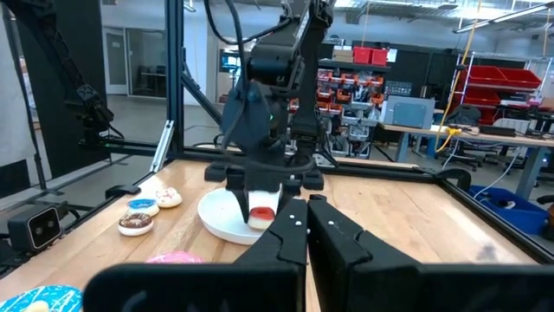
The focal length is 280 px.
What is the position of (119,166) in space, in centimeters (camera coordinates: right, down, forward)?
(-169.6, 9.4, 294.6)

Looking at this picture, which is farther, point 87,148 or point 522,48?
point 522,48

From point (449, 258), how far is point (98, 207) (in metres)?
0.59

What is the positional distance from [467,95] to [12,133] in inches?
179.60

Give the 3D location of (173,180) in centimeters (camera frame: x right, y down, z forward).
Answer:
(-23.9, 5.2, 63.3)

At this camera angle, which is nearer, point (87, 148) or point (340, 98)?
point (87, 148)

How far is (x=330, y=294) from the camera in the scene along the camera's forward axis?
0.242 ft

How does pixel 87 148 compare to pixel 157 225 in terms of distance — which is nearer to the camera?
pixel 157 225

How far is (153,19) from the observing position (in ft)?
15.03

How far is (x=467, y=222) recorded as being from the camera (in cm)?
54.9

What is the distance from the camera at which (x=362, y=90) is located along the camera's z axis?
2.35m

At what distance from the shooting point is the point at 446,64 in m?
3.90

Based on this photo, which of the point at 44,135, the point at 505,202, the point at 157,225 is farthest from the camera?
the point at 505,202

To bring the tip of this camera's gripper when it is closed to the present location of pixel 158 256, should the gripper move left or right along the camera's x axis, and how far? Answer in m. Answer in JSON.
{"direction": "left", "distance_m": 0.157}

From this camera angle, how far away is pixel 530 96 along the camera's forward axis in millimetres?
3429

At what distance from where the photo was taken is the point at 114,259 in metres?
0.36

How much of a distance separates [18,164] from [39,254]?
2.38 m

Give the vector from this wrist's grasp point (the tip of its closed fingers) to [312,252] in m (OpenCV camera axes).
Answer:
(0.000, 0.012, -0.020)

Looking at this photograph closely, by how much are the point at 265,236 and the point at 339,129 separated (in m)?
2.41

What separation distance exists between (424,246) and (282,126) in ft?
1.02

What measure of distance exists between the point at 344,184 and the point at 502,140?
222.1 centimetres

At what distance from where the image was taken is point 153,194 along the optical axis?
556 mm

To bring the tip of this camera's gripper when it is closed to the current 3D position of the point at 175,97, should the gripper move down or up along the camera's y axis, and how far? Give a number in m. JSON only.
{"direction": "up", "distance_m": 0.178}

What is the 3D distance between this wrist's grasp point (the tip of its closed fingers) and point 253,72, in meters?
0.29

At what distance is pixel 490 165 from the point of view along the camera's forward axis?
12.362ft

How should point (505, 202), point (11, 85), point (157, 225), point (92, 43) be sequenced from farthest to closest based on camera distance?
point (92, 43) > point (505, 202) > point (11, 85) > point (157, 225)

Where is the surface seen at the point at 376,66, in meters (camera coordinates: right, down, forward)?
(0.811, -0.757, 2.305)
